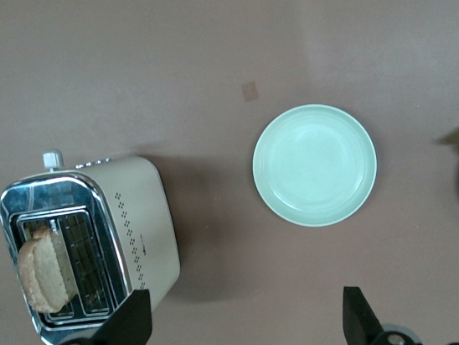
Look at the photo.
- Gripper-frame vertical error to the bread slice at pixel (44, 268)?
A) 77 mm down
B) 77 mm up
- A)
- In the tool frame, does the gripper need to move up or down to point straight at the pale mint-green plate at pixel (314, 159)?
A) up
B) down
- A)
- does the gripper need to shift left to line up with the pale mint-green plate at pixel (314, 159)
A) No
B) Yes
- A)
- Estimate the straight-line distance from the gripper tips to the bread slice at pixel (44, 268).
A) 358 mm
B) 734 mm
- A)
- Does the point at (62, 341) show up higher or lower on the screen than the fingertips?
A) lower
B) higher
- A)
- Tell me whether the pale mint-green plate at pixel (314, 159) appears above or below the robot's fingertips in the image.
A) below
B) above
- B)
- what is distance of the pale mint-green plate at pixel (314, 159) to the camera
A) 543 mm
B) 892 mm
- A)
